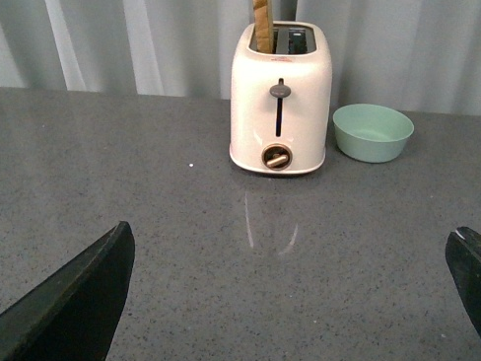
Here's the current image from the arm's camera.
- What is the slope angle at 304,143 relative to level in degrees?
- 89 degrees.
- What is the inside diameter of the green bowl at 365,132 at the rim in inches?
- 4.7 inches.
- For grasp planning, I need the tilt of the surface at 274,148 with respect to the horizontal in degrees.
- 82 degrees.
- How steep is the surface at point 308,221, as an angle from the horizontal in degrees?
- 0 degrees.
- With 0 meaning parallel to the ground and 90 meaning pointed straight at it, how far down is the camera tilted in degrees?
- 35 degrees.
